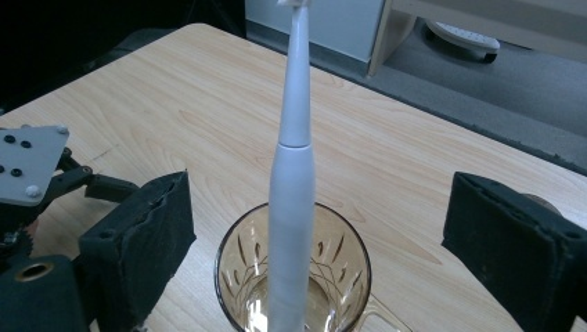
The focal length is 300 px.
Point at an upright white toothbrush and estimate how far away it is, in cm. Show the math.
Pixel: (291, 180)
Edge pixels: (273, 165), (313, 166)
Span in pixels = √((313 - 273)² + (166 - 165)²) = 40 px
Physical span ≈ 1.9 cm
Depth = focal length · physical span / span in pixels = 300 · 1.9 / 40 = 14.2 cm
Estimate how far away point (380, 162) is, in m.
0.324
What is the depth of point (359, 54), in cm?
140.1
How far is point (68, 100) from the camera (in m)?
0.373
